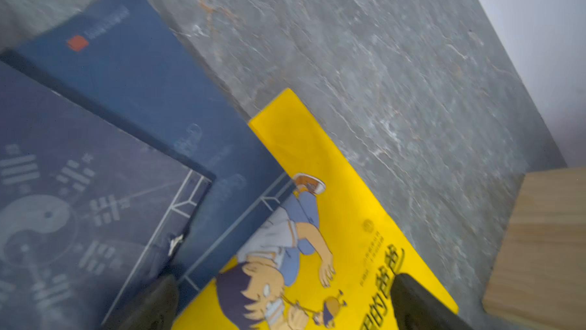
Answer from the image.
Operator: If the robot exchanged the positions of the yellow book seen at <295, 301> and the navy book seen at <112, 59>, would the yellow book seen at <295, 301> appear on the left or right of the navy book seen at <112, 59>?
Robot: left
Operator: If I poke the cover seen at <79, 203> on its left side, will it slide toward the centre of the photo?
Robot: yes
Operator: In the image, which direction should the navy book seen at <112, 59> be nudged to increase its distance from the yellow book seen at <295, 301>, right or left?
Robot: left
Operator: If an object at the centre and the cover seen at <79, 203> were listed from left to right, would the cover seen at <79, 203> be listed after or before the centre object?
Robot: before
